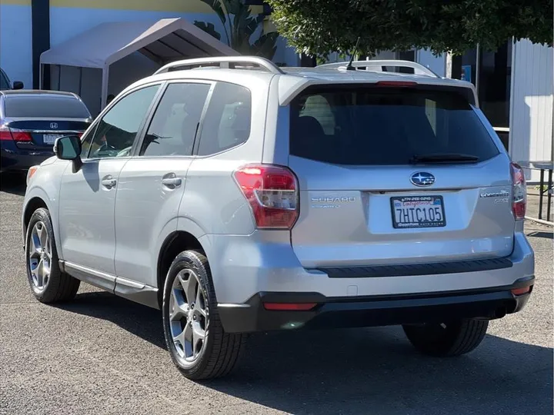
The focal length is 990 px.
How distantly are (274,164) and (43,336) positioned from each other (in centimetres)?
237

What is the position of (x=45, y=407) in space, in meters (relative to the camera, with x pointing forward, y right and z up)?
(4.98, -1.17, -1.01)

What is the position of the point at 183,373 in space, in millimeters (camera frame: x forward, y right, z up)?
(5492, -520, -923)

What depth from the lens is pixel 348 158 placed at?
5.06m

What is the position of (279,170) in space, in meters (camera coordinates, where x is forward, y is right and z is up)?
(4.91, 0.01, 0.18)

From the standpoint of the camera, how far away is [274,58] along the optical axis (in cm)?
2809

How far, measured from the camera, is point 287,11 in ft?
38.9

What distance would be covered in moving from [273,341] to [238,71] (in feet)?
6.13

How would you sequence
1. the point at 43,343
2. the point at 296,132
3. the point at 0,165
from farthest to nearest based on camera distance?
the point at 0,165 → the point at 43,343 → the point at 296,132

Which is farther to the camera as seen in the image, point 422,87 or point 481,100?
point 481,100

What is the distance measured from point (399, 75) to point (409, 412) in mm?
1855

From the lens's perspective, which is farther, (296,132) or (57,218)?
(57,218)

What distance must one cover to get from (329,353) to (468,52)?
11547 millimetres

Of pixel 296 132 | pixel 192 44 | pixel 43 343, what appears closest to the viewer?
pixel 296 132

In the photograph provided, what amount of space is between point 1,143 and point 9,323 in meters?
8.53

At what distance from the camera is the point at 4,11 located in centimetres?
2675

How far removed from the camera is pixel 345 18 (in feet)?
37.9

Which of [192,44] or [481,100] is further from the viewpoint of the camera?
[192,44]

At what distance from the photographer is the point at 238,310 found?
4.95 m

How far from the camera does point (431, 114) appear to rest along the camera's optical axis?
543 cm

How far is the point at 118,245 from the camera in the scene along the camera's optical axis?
621 cm

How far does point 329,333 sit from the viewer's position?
262 inches

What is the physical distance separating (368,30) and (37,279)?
221 inches
